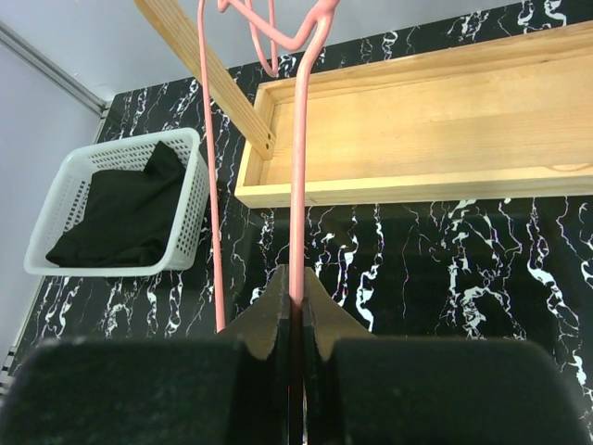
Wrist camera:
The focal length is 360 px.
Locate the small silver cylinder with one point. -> small silver cylinder not found
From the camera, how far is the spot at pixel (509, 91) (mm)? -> 540 millimetres
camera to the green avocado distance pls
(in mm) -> not visible
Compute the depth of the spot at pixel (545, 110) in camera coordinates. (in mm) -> 508 millimetres
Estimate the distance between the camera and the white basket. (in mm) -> 603 millimetres
